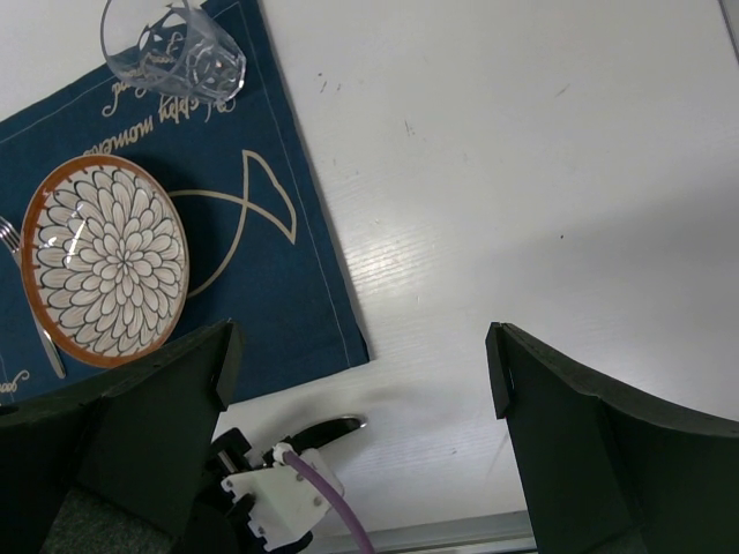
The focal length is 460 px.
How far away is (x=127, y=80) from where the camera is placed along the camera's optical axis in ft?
1.147

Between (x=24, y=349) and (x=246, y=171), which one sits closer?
(x=246, y=171)

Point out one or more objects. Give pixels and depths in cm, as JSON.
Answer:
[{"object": "plate", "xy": [105, 260], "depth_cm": 46.9}]

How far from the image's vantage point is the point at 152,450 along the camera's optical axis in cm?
9.9

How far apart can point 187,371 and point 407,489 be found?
0.349m

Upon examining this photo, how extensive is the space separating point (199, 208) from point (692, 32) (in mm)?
433

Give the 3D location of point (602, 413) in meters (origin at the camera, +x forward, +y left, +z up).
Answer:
(0.078, -0.039, -0.024)

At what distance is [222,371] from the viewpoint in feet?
0.456

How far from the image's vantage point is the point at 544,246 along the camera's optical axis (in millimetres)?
361

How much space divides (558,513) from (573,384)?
29mm

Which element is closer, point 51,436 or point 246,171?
point 51,436

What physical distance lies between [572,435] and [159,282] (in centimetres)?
44.6

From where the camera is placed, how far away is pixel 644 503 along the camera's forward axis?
0.212 feet

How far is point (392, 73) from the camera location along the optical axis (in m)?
0.382

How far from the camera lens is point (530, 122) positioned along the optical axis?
0.356 metres

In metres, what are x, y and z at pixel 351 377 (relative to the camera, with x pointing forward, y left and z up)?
(0.415, 0.026, -0.095)

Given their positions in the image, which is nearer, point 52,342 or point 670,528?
point 670,528

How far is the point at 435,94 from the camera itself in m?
0.374
